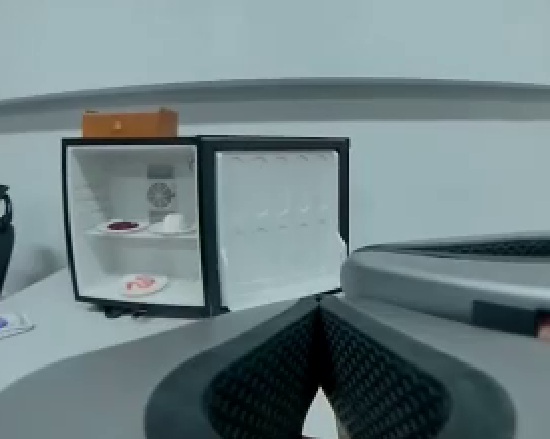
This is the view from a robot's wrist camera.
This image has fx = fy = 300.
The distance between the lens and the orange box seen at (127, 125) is 76.3cm.
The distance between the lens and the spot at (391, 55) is 101.9cm.
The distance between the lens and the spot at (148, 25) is 107.4cm.
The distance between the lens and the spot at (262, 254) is 80.0cm.
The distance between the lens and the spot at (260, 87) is 121.0cm.
